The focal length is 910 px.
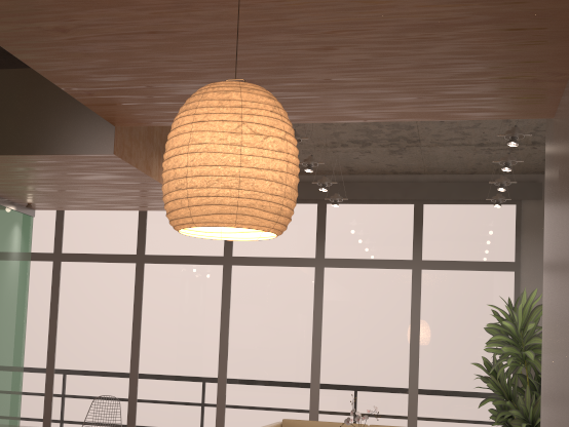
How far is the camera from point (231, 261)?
995 centimetres

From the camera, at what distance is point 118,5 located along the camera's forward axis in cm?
371

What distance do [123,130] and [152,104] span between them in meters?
0.75

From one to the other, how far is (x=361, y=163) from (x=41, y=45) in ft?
17.8

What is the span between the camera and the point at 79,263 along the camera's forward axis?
10.3 metres

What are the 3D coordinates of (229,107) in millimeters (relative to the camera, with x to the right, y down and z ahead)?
(-157, -300, 2593)

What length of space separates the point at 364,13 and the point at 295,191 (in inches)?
52.2

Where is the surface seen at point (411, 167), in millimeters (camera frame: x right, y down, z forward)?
(1284, -457, 9418)

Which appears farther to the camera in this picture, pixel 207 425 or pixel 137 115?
pixel 207 425

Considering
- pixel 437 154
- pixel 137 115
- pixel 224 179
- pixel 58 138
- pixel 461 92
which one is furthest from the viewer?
pixel 437 154

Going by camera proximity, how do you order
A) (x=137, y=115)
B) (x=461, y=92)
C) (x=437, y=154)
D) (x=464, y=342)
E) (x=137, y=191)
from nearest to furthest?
1. (x=461, y=92)
2. (x=137, y=115)
3. (x=137, y=191)
4. (x=437, y=154)
5. (x=464, y=342)

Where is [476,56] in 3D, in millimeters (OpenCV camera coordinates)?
(857, -699, 4220)

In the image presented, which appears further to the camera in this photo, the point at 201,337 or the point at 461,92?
the point at 201,337

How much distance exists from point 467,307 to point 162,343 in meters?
3.30

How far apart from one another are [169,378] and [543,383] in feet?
17.8

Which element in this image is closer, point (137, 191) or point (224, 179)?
point (224, 179)

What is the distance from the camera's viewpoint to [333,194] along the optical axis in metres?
9.82

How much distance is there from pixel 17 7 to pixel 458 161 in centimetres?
601

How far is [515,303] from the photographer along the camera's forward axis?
9327 millimetres

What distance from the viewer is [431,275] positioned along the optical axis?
9.53 m

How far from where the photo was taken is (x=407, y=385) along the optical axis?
9.39 metres

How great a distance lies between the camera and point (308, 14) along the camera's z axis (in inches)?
148

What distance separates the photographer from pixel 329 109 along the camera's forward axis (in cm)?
514
